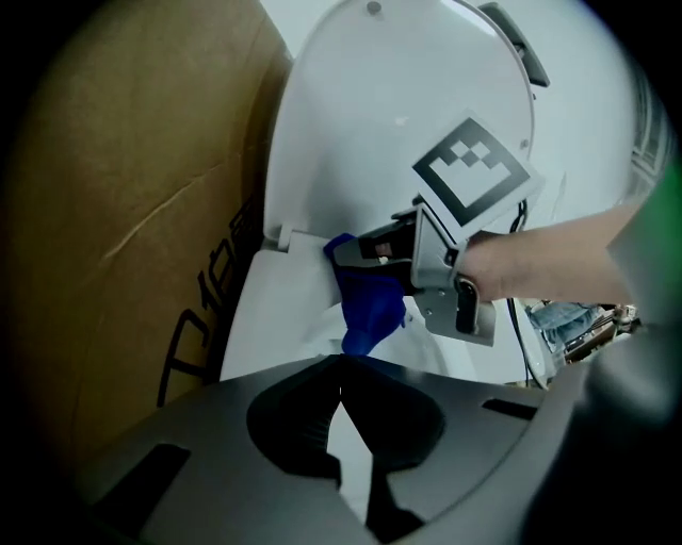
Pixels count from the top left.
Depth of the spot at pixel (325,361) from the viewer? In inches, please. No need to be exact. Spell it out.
four inches
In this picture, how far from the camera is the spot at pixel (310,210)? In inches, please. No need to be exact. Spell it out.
eight inches
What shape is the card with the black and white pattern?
Square.
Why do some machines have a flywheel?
A flywheel stores spinning energy and helps keep the machine's speed steady.
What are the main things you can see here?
A toilet, brown cardboard, a blue object, a patterned marker, grippers and a person's arm.
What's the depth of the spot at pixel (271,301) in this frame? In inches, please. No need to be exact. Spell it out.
seven inches
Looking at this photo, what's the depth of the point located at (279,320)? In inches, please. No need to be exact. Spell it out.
six inches
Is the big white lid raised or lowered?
The big white lid is raised.
